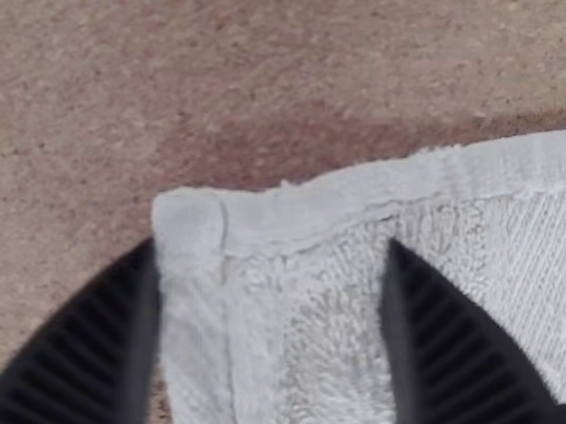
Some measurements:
> Quick one: depth of the board at pixel column 17, row 59?
[a] 119mm
[b] 231mm
a
> Estimate the camera's range to the towel at pixel column 320, row 345.
[a] 126mm
[b] 60mm
a
> what depth is point column 128, row 168 at
[a] 69mm
[b] 122mm
b
> Distance between the towel at pixel column 320, row 345 and the board at pixel column 17, row 59 please
[a] 145mm
[b] 74mm
b
> If you measured from the camera, would point column 333, row 261 or point column 504, row 406 be closer?
[a] point column 504, row 406
[b] point column 333, row 261
a
> For this image, determine the depth of point column 411, row 118.
[a] 178mm
[b] 122mm
b
> How far from the camera would you say point column 175, row 73 is?
[a] 120mm
[b] 211mm
a
> From the camera's point of view, is point column 381, row 411 more than 200mm away?
[a] No
[b] Yes
a
